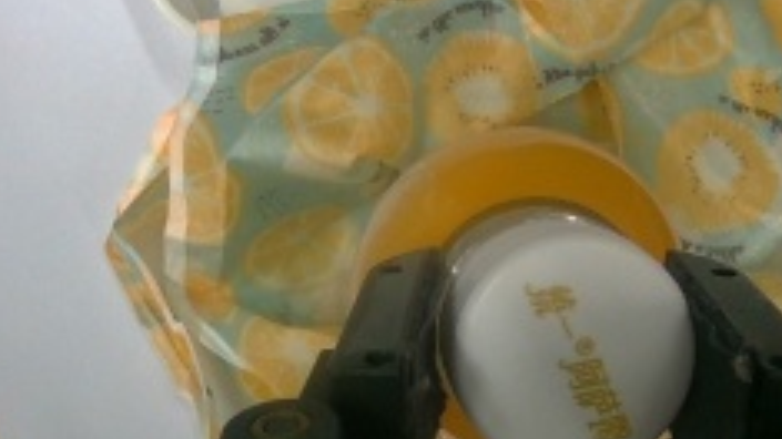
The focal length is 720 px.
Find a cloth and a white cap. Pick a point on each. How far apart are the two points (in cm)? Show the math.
Cloth: pixel (633, 34), depth ≈ 26.3 cm
White cap: pixel (564, 324), depth ≈ 9.1 cm
Gap in the image plane ≈ 10.6 cm
Depth gap = 26.3 - 9.1 = 17.2 cm
Total distance = sqrt(gap in the image plane^2 + depth gap^2) = sqrt(10.6^2 + 17.2^2) = 20.2 cm
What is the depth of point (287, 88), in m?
0.23
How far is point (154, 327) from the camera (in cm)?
30.2
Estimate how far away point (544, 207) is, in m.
0.12
